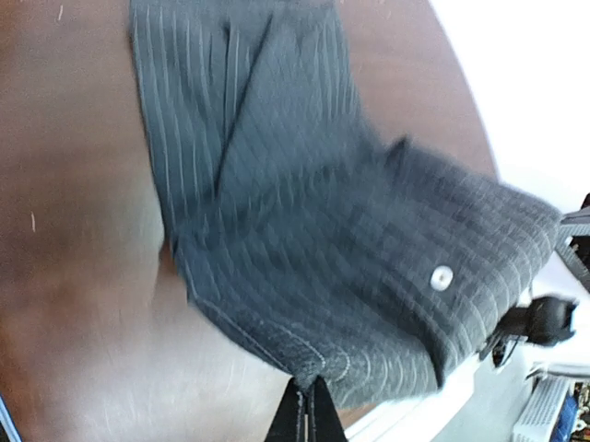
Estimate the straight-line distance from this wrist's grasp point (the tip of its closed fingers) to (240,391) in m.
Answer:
0.179

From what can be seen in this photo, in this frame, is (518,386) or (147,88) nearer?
(147,88)

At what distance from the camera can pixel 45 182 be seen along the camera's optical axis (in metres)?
0.178

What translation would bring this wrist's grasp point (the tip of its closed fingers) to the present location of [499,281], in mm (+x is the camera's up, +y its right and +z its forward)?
(23, 114, 62)

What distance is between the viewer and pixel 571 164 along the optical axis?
0.460 meters

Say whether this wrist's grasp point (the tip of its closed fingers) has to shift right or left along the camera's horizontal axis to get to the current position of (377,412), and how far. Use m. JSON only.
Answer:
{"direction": "right", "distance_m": 0.087}

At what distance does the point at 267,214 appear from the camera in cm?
26.4

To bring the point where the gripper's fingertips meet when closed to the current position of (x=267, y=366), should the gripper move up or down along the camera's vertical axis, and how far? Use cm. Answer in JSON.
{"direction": "down", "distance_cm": 6.7}

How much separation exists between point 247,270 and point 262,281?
1.8cm

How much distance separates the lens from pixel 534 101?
1.587ft

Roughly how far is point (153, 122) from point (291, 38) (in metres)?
0.190

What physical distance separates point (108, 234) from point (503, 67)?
29.34 inches

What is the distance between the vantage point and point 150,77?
227mm

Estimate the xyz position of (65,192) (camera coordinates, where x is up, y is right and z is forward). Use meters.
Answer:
(0.028, -0.179, 0.186)

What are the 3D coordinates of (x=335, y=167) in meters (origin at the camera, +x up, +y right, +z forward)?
(0.064, 0.033, 0.307)

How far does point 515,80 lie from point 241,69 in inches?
23.03

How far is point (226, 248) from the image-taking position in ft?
0.794

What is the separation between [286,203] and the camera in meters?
0.273

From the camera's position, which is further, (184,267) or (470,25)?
(470,25)

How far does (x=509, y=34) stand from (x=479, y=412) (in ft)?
2.520

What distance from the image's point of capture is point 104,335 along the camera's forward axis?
7.50 inches

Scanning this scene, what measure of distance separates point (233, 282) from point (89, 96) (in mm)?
196

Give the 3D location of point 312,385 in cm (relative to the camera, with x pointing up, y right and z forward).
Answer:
(-4.7, 0.3, 8.6)

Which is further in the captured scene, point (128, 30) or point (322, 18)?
point (322, 18)

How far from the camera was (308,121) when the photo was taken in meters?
0.306

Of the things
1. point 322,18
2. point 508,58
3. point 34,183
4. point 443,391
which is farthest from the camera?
point 508,58

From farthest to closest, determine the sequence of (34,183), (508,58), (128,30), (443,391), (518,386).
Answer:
(518,386), (508,58), (443,391), (128,30), (34,183)
